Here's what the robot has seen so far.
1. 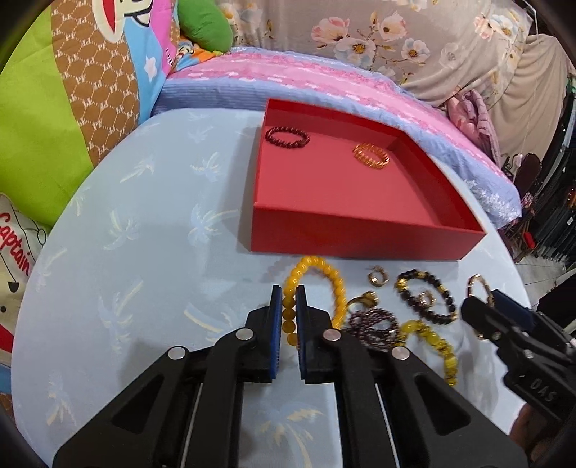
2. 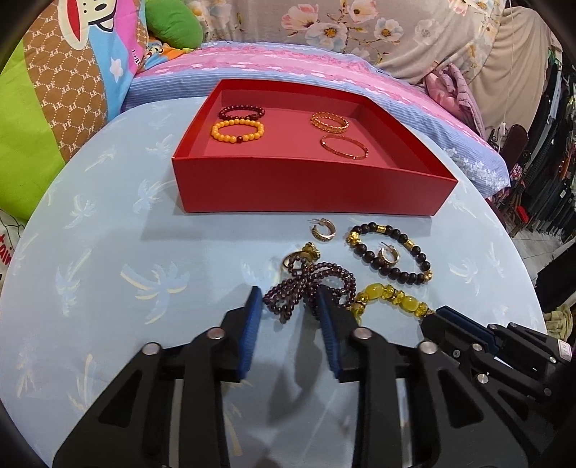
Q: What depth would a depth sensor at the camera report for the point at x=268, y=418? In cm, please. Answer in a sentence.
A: The camera is separated from the point at x=268, y=418 by 8 cm.
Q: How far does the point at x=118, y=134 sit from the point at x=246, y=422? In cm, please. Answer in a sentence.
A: Measured in 3D, the distance from the point at x=246, y=422 to the point at x=118, y=134 is 36 cm.
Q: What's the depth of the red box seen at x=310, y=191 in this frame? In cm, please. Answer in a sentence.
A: The z-distance from the camera to the red box seen at x=310, y=191 is 15 cm.
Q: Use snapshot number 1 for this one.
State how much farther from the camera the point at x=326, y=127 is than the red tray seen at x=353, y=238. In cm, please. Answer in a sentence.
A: Relative to the camera, the point at x=326, y=127 is deeper than the red tray seen at x=353, y=238 by 16 cm.
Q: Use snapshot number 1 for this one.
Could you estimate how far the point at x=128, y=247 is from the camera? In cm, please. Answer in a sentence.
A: The distance between the camera and the point at x=128, y=247 comes out to 15 cm.
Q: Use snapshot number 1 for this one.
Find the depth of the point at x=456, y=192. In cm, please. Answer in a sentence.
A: Looking through the camera, the point at x=456, y=192 is about 21 cm away.
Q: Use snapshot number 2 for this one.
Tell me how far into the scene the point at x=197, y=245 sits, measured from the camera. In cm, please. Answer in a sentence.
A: Looking through the camera, the point at x=197, y=245 is about 14 cm away.
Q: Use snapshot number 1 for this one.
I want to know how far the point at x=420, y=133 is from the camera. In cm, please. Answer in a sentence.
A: Looking through the camera, the point at x=420, y=133 is about 43 cm away.
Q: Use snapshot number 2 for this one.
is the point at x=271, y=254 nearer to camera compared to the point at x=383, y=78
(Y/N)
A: Y
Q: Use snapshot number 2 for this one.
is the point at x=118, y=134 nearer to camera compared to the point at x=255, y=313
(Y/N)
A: N
